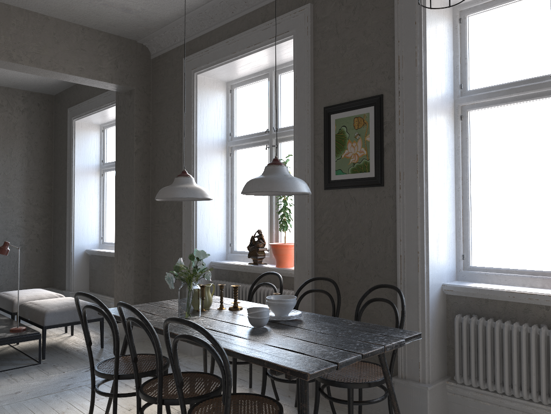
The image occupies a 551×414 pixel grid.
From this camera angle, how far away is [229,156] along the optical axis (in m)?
4.97

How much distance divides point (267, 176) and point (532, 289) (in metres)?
1.69

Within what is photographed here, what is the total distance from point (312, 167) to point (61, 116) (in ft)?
17.5

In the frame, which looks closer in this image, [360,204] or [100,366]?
[100,366]

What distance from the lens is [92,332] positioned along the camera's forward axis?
18.5 ft

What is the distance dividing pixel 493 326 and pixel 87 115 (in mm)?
5876

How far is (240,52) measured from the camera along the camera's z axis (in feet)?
13.9

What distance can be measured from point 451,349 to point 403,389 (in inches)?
15.9

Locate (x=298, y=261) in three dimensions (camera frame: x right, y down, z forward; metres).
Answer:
(0.02, 0.42, 3.68)

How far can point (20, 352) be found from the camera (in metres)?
4.80

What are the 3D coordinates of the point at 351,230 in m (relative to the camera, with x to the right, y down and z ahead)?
(0.39, 0.17, 3.37)

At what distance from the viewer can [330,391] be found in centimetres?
345

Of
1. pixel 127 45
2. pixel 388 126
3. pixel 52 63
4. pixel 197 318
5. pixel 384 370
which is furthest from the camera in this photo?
pixel 127 45

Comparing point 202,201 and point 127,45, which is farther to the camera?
point 127,45

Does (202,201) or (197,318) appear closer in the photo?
(197,318)

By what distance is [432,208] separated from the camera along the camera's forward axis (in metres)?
2.99

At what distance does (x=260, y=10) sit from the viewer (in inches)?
161

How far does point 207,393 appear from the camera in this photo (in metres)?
2.39

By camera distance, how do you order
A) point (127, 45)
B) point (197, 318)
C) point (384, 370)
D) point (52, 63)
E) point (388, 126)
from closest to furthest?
1. point (384, 370)
2. point (197, 318)
3. point (388, 126)
4. point (52, 63)
5. point (127, 45)

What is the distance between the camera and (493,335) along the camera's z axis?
2817 millimetres

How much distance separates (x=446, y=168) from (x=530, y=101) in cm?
63

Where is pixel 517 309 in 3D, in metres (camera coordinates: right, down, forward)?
(1.29, 0.59, 2.78)

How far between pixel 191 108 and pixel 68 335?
3.03 metres
